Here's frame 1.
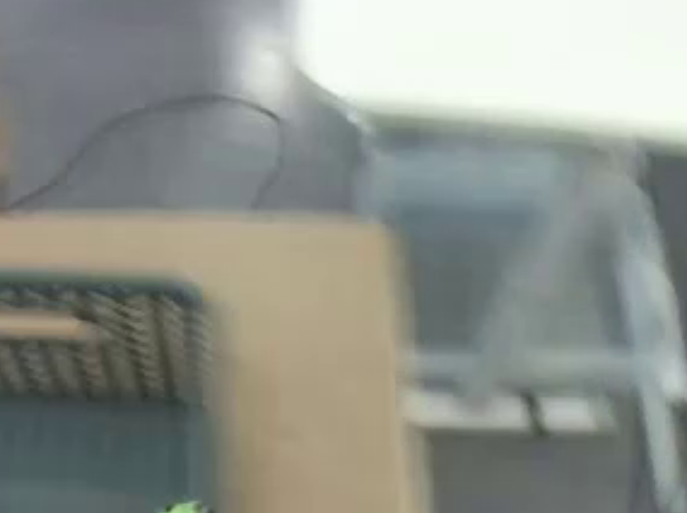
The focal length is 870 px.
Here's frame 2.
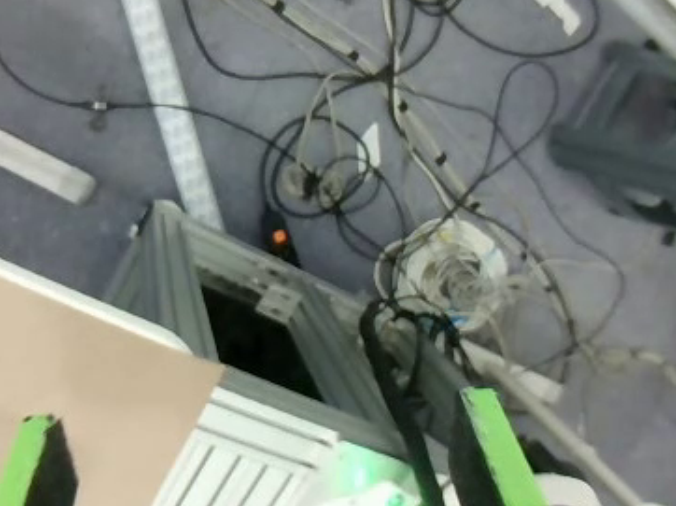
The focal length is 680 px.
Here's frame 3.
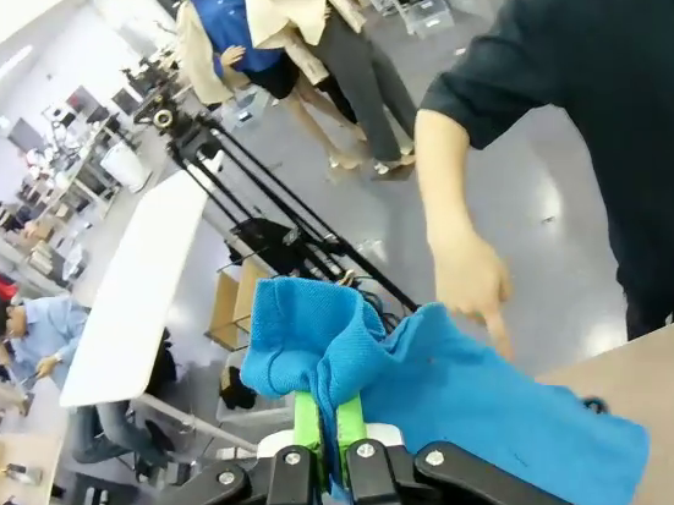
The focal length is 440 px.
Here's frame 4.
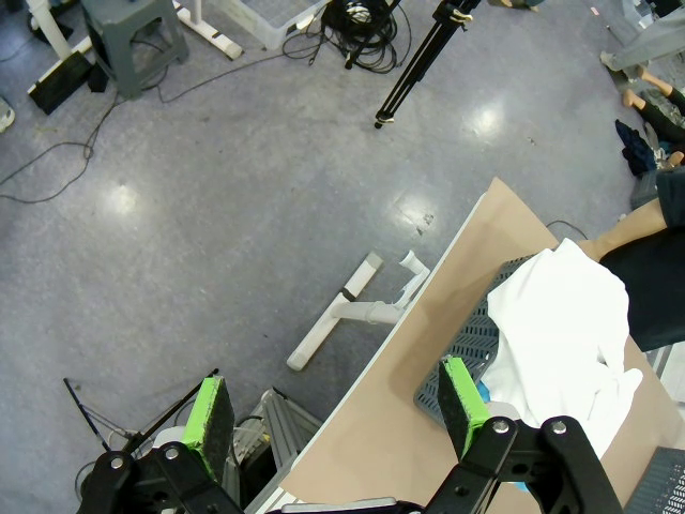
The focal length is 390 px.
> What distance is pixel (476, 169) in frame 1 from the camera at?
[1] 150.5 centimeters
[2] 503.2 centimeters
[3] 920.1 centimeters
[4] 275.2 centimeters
1
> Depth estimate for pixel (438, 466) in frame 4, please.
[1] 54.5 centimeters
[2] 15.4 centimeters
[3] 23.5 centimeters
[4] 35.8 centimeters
1
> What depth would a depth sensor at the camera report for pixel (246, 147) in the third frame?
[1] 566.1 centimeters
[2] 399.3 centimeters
2
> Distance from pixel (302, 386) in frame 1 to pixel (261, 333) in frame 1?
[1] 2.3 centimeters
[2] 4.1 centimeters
2
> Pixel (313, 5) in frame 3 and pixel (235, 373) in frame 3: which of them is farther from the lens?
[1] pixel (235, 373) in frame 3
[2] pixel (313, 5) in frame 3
1
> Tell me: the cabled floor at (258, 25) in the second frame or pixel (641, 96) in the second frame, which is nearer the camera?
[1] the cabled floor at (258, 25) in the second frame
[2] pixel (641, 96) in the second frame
1
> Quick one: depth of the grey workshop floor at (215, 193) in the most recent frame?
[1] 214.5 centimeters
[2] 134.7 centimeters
2
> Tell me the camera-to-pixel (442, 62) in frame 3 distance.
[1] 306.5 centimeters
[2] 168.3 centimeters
1
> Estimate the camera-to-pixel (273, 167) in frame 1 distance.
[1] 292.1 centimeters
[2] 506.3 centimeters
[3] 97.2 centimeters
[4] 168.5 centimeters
4
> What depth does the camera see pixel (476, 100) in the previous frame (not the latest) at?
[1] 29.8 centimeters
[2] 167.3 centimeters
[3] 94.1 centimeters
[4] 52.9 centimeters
4
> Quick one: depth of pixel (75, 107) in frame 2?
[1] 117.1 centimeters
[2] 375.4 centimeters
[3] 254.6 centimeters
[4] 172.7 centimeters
1
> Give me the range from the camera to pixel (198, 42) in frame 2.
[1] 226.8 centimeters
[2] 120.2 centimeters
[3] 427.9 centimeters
2
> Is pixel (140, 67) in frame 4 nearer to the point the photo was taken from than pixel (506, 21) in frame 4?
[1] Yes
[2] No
1
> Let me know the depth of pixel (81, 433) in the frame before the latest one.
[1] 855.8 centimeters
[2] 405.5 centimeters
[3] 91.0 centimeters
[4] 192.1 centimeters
4
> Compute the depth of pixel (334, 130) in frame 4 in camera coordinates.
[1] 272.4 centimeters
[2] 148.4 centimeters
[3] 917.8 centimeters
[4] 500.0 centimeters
2
